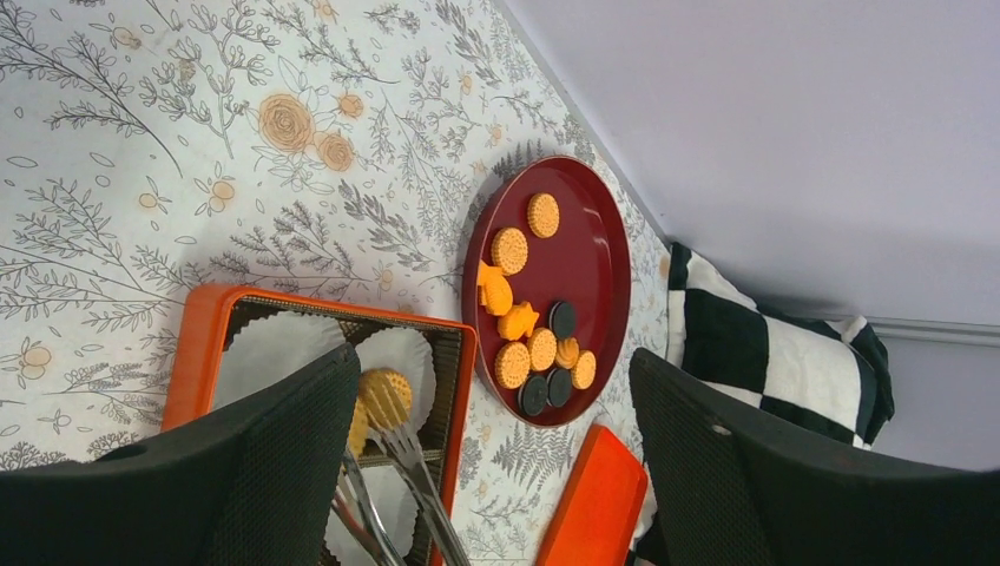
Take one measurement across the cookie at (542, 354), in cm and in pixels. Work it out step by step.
Physical span ~ 4.7 cm
Edges: (542, 328), (542, 370)
Apparent span = 370 - 328 = 42 px
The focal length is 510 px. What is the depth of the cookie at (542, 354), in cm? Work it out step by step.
Depth = focal length * physical span / apparent span = 510 * 4.7 / 42 = 57.1 cm
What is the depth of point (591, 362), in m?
0.639
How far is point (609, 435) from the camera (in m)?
0.705
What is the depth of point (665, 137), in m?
0.630
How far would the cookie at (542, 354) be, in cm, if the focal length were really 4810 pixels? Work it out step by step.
Depth = focal length * physical span / apparent span = 4810 * 4.7 / 42 = 538.3 cm
